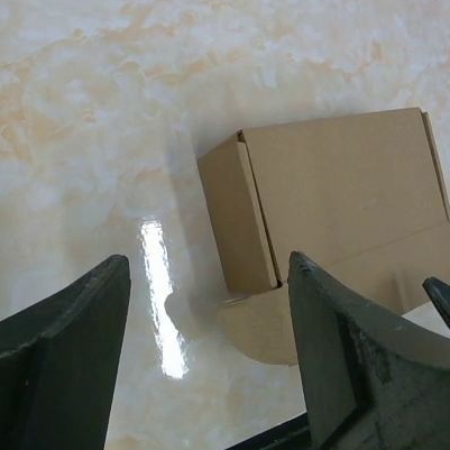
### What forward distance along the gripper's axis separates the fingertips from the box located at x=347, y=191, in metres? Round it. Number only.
0.11

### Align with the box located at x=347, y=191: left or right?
right

